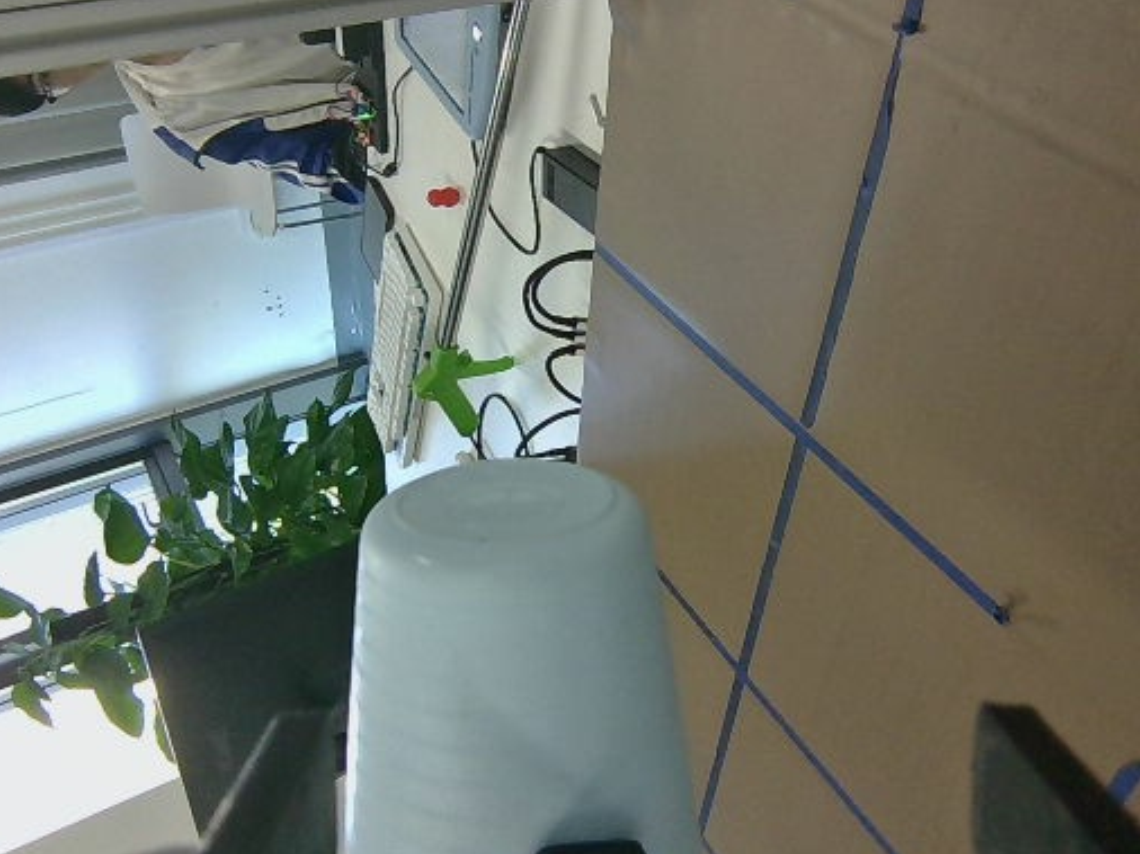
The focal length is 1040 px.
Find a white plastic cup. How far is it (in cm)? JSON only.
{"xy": [512, 681], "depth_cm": 19.5}
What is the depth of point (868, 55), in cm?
50.7
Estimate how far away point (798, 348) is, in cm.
61.7
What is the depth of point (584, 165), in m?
0.888
